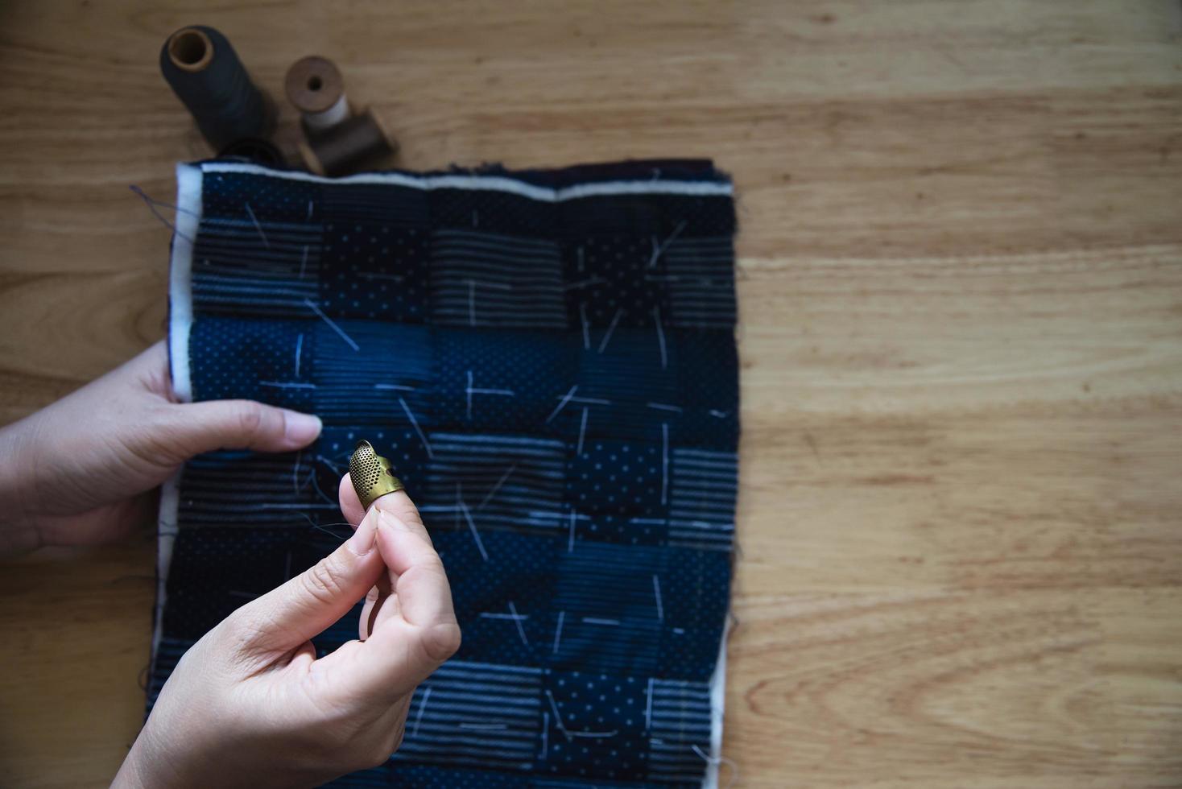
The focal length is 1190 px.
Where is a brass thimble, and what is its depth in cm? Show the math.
Pixel: (371, 474)
Endpoints: (357, 442), (381, 496)
Span in the image = √((381 − 357)² + (496 − 442)²) = 59 px
True span ≈ 2.1 cm
Distance = focal length × true span ÷ span in the image = 1190 × 2.1 ÷ 59 = 42.4 cm
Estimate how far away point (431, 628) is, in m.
0.402
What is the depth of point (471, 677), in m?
0.524
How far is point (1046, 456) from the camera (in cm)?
55.5
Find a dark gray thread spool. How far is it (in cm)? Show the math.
Pixel: (215, 86)
Endpoints: (173, 33), (255, 138)
Span in the image = √((255 − 173)² + (138 − 33)²) = 133 px
True span ≈ 5.9 cm
Distance = focal length × true span ÷ span in the image = 1190 × 5.9 ÷ 133 = 52.8 cm
